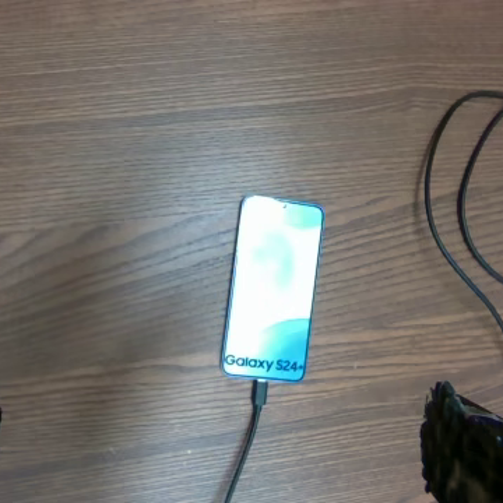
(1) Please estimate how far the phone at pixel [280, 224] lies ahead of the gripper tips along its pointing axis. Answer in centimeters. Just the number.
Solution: 30.1
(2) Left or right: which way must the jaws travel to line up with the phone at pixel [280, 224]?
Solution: right
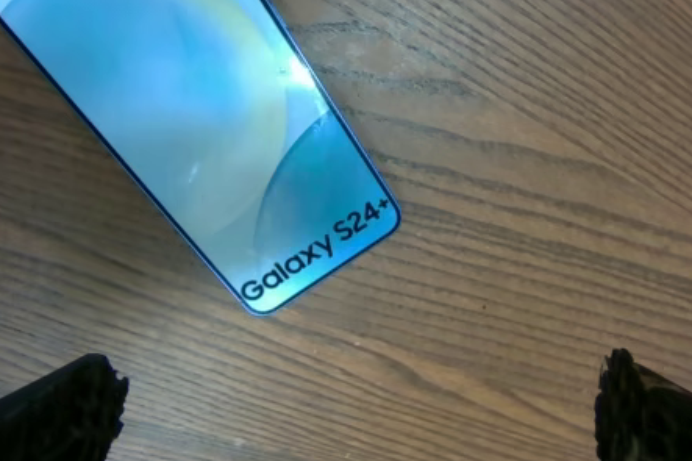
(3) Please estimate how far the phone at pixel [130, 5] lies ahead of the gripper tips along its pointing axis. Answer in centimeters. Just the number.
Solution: 10.5
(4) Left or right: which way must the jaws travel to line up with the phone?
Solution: left
